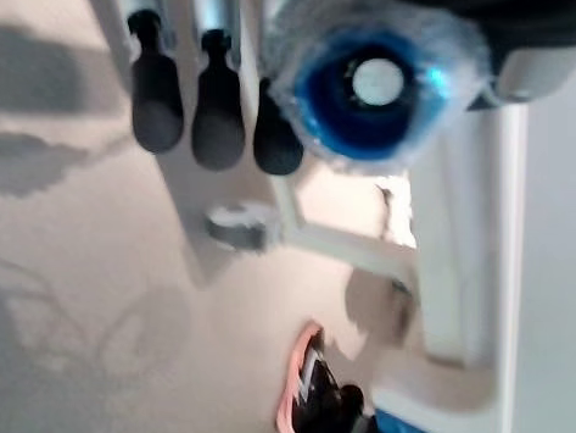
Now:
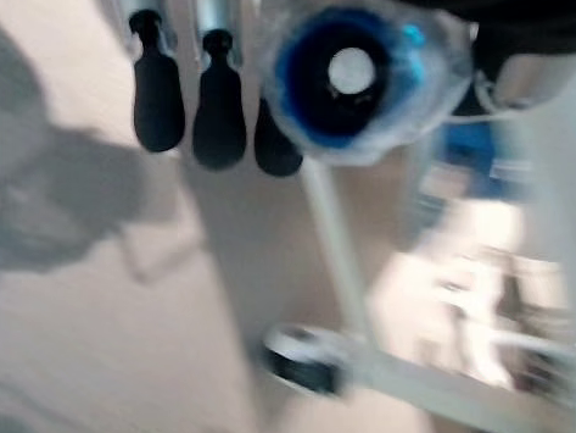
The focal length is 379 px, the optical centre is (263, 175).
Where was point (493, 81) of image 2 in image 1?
on the gripper
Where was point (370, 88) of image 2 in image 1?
moved
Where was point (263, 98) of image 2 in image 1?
on the gripper
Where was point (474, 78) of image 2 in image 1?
on the gripper
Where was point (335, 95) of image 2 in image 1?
moved
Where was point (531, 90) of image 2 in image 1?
on the gripper
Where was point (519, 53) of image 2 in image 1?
on the gripper
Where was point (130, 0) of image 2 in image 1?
on the gripper
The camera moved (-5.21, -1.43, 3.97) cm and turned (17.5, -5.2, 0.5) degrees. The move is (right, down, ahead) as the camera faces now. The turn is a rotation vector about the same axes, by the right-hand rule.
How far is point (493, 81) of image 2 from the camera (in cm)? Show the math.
Match in image 1: it moves with the camera, so can't triangulate
Estimated depth ≈ 9.7 cm
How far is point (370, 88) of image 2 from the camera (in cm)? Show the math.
Match in image 1: it moved, so can't triangulate
Estimated depth ≈ 11.9 cm
